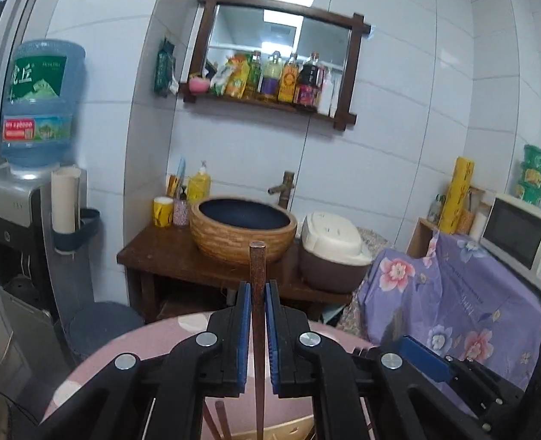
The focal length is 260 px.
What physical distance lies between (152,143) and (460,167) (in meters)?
1.31

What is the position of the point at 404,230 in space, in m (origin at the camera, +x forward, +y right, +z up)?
(1.260, 0.706, -0.053)

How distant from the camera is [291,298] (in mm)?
805

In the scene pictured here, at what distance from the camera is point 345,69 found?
0.98 metres

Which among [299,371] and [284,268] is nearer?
[299,371]

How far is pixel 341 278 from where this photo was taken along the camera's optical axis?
76.9 cm

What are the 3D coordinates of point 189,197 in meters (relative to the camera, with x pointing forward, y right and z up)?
(1.067, -0.338, 0.094)

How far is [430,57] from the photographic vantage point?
961 mm

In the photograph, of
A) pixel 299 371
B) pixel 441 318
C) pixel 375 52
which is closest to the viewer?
pixel 299 371

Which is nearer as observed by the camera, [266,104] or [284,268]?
[284,268]

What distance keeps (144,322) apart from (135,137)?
0.67 meters

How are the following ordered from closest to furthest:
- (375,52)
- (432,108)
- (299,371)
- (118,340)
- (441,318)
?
(299,371) → (118,340) → (441,318) → (375,52) → (432,108)

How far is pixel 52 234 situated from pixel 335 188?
1127 mm

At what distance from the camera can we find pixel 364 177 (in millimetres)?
1168

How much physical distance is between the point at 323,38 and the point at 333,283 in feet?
3.35

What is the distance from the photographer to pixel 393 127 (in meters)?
1.09

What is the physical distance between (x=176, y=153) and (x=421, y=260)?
1.18m

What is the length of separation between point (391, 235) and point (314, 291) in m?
0.69

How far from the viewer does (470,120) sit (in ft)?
3.44

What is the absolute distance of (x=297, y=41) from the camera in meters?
0.96

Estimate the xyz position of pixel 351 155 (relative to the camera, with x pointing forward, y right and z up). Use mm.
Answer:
(1132, 370, 291)

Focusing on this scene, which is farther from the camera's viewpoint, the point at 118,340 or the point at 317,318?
the point at 317,318

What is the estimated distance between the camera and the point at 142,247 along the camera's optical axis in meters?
0.83
